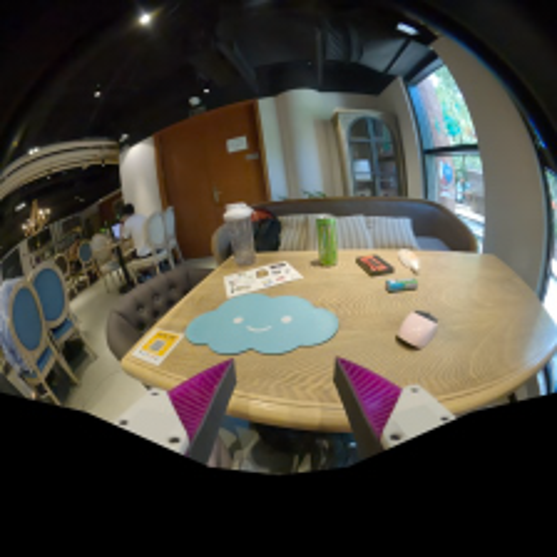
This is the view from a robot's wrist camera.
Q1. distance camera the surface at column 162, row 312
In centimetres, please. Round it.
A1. Approx. 84 cm

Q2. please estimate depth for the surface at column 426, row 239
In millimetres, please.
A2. Approx. 1281 mm

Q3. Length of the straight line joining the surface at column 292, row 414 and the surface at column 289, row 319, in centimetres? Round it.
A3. Approx. 21 cm

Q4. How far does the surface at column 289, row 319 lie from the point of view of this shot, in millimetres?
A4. Approx. 434 mm

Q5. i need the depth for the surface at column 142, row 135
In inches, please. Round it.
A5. Approx. 103 in

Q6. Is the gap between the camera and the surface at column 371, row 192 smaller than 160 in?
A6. Yes

